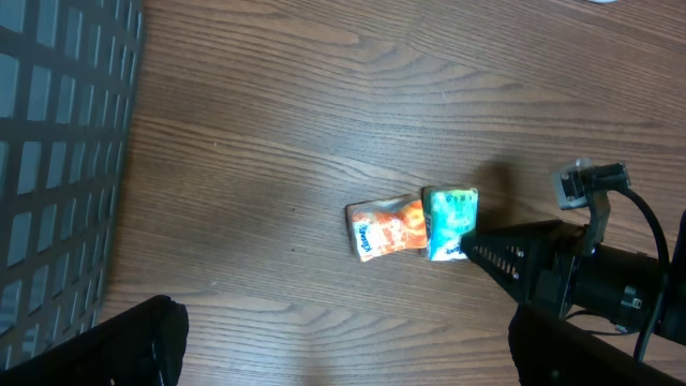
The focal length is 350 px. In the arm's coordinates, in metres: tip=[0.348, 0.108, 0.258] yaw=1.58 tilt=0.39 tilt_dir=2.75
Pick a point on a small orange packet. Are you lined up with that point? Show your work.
Small orange packet: at (387, 224)
Where the gripper would land: (303, 200)
Offset right in the image ≈ 0.081 m
Offset up in the image ≈ -0.020 m
Image right, in the arm's axes = (cos(yaw), sin(yaw)) = (cos(1.58), sin(1.58)) = (-0.009, 1.000)
Image up, in the arm's axes = (-sin(yaw), cos(yaw)) = (-1.000, -0.009)
Move = offset right * image right + offset up * image up = 0.081 * (-0.009, 1.000) + (-0.020) * (-1.000, -0.009) = (0.019, 0.081) m
Goal = tip + move = (0.348, 0.108) + (0.019, 0.081) = (0.367, 0.189) m
Distance to move = sqrt(0.019^2 + 0.081^2) = 0.083 m
Lined up (within 0.02 m)? 0.083 >= 0.02, so no
